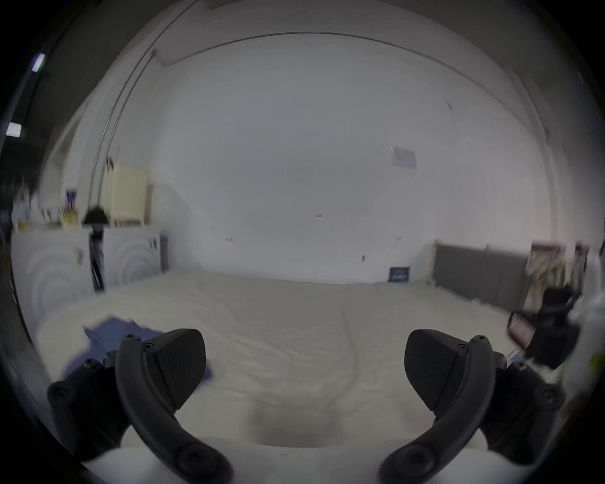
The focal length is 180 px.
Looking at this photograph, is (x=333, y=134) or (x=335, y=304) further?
(x=333, y=134)

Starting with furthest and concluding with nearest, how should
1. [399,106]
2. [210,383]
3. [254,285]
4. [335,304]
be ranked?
[399,106] > [254,285] > [335,304] > [210,383]

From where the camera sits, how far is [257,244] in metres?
1.238

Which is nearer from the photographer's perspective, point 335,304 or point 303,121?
point 335,304

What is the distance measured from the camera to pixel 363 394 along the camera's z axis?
0.957ft

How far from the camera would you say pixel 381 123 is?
1.153 m

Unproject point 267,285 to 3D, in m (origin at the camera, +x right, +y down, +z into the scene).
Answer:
(-0.211, 0.255, 1.031)

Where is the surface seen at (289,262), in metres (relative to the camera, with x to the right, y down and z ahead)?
(-0.094, 0.135, 1.234)

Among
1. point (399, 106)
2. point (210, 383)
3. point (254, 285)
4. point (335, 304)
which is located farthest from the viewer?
point (399, 106)

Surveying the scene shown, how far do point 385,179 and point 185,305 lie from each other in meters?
1.434

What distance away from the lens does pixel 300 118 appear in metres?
1.181

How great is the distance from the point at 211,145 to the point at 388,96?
62.76 inches

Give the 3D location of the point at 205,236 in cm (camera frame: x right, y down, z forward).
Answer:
(-74.4, -4.7, 125.1)

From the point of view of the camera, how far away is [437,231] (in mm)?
1188

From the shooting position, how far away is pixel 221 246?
4.098 ft

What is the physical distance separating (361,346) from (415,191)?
3.984ft

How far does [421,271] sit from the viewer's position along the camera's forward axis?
120.8 cm

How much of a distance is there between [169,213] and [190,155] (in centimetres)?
52.5

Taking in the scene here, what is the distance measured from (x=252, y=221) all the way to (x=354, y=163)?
84.1 cm

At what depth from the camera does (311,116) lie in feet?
3.859

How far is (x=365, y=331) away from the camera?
0.569 m

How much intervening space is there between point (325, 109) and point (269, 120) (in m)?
0.454
